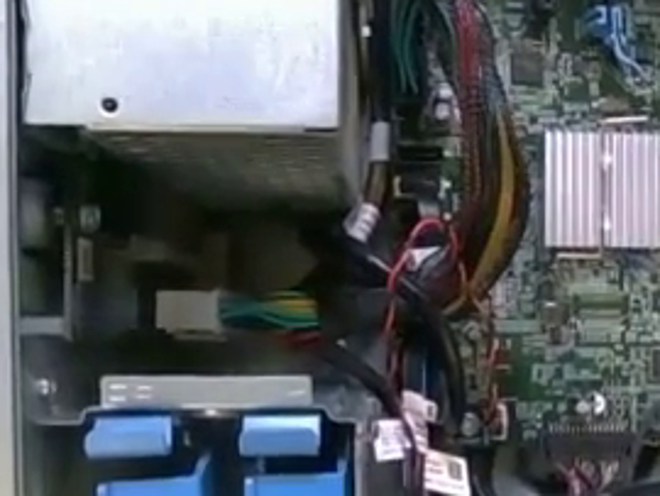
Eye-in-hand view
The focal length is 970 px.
Which of the point at (243, 267) or the point at (409, 494) is the shorter distance from the camera? Reply in plain English.
Answer:
The point at (409, 494), by the look of it.
Which of the point at (431, 455) or the point at (629, 304) is the shorter distance from the camera? Reply in plain English.
Answer:
The point at (431, 455), by the look of it.
Which of the point at (35, 304) or the point at (470, 445) is the shorter distance from the camera? Reply in plain English.
Answer:
The point at (35, 304), by the look of it.
Report the depth value at the point at (30, 367). [inches] Reply in plain English.
Answer:
About 8.4 inches from the camera.
The point at (629, 304) and the point at (30, 367): distance? [inches] Reply in plain English.
Answer:
Estimated: 8.3 inches.
How far does the point at (431, 455) sit from the point at (243, 267)? [inches] Reply in plain English.
Answer:
I get 3.7 inches.
Give an estimate of the distance between the point at (35, 304) and the point at (470, 445). [inches] Reply in plain English.
Answer:
approx 6.9 inches
